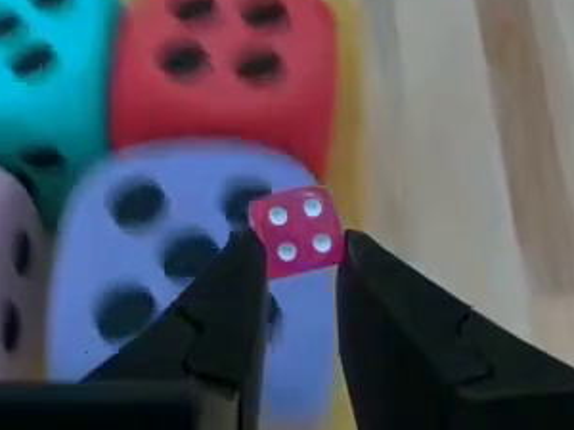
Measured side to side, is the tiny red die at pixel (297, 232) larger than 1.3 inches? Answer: no
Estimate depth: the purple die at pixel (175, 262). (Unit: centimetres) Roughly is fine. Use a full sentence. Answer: From where the picture was taken, the purple die at pixel (175, 262) is about 17 centimetres away.
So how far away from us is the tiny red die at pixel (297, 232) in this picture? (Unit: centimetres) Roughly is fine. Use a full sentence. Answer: From the lens, the tiny red die at pixel (297, 232) is about 10 centimetres away.
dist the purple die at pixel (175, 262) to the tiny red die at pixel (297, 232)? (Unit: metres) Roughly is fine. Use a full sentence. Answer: Measured point to point, the purple die at pixel (175, 262) and the tiny red die at pixel (297, 232) are 0.08 metres apart.
